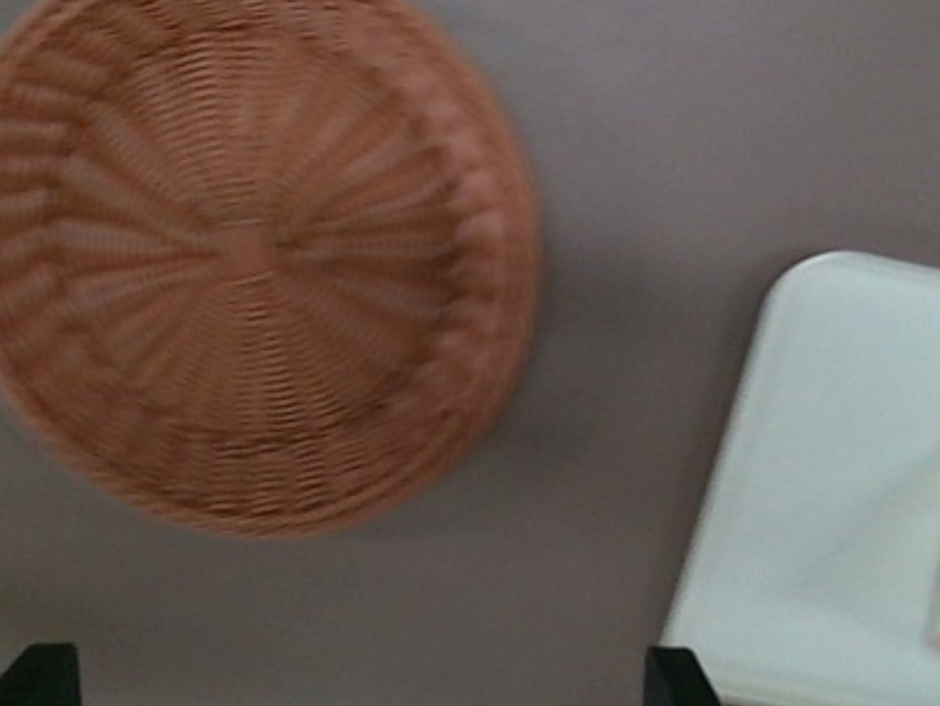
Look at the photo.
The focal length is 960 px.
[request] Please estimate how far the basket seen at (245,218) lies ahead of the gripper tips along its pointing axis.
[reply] 35.6 centimeters
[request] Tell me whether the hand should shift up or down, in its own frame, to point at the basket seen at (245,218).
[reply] Up
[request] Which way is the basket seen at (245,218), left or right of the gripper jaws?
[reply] Left
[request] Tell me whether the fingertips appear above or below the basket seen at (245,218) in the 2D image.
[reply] Below
